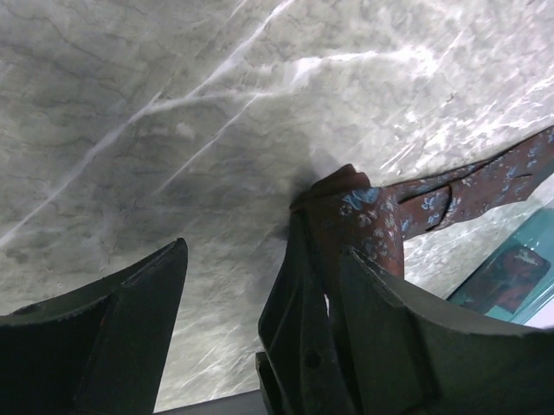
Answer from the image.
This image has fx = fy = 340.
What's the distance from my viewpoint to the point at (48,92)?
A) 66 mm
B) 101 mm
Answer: B)
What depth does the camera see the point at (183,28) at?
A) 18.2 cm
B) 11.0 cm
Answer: B)
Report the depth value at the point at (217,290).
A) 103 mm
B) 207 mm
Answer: B)
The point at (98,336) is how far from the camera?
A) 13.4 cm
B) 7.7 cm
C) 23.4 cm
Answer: B)
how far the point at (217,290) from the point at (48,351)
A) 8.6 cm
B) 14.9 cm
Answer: B)
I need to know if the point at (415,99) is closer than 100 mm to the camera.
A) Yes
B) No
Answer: B)
